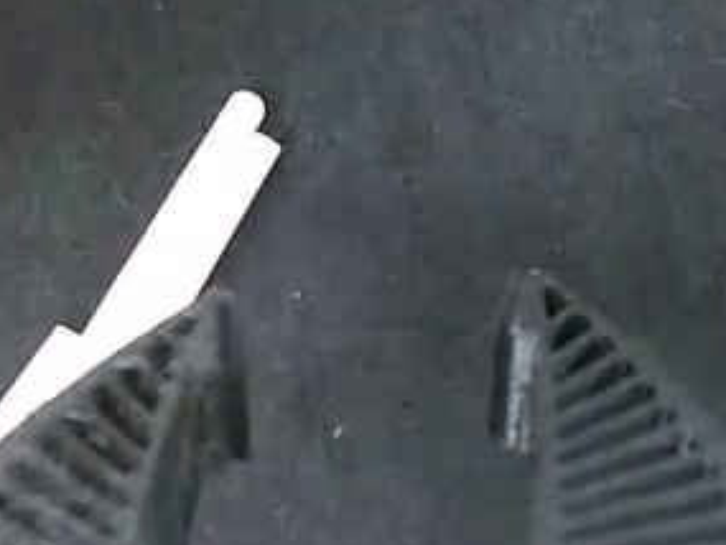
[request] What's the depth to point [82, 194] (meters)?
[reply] about 0.169 meters
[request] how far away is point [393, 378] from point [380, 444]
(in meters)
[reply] about 0.009 meters
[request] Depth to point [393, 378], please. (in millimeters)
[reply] about 166 millimeters
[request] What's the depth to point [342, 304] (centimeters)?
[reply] about 16.7 centimeters
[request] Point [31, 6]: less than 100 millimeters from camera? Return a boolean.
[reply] false
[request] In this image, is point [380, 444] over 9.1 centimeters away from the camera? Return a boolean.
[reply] true
